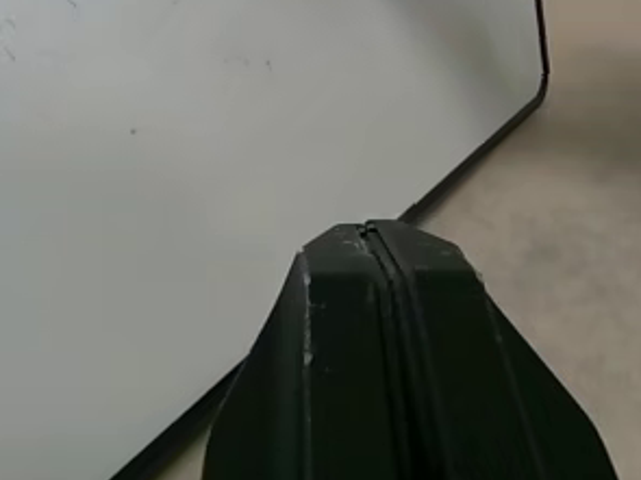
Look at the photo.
(1) camera to the spot at (303, 296) distance pls
A. 7.5 cm
B. 25.1 cm
C. 13.7 cm
D. 46.1 cm
Solution: A
(2) I'd like the distance from the camera to the spot at (85, 190).
A. 14.1 cm
B. 118.9 cm
C. 28.7 cm
D. 58.4 cm
Solution: A
(3) Determine whether the spot at (107, 441) is positioned at a distance of less than 8 cm from the camera.
A. Yes
B. No
Solution: B
(4) Which is the more faraway one, the spot at (55, 29) or the spot at (418, 424)?
A. the spot at (418, 424)
B. the spot at (55, 29)
Solution: B
